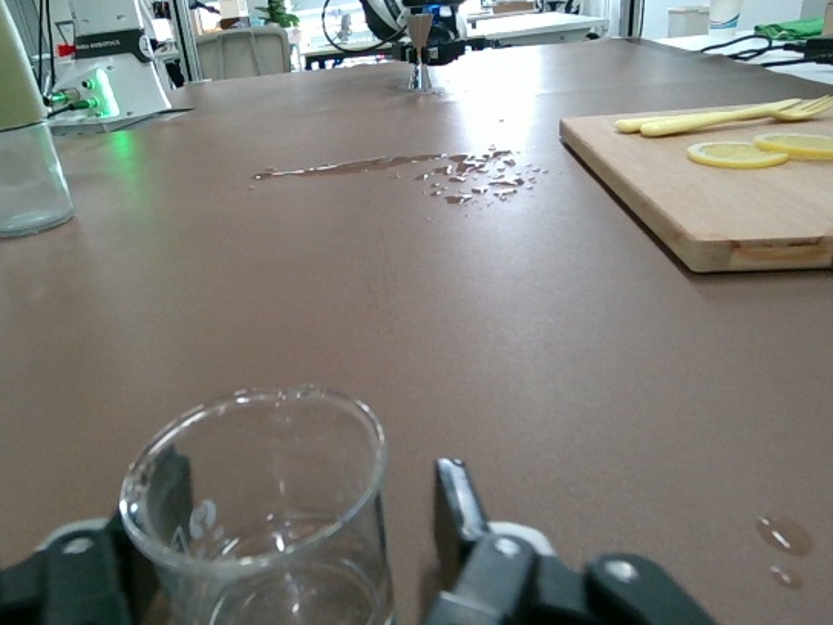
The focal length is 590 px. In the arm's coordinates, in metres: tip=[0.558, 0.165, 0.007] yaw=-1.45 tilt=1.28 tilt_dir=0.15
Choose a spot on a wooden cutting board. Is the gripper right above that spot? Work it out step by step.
Wooden cutting board: at (725, 219)
Spot straight below the gripper: (322, 527)
Offset right in the image ≈ 0.204 m
Offset up in the image ≈ 0.156 m
Image right, in the arm's axes = (cos(yaw), sin(yaw)) = (cos(-1.45), sin(-1.45)) = (0.121, -0.993)
Image up, in the arm's axes = (-sin(yaw), cos(yaw)) = (0.993, 0.121)
Move = offset right × image right + offset up × image up = 0.204 × (0.121, -0.993) + 0.156 × (0.993, 0.121) = (0.180, -0.184) m
New position = tip + move = (0.558, 0.165) + (0.180, -0.184) = (0.738, -0.019) m
Length of the move = √(0.180² + (-0.184)²) = 0.257 m
Lined up (within 0.02 m)? 0.257 ≥ 0.02, so no
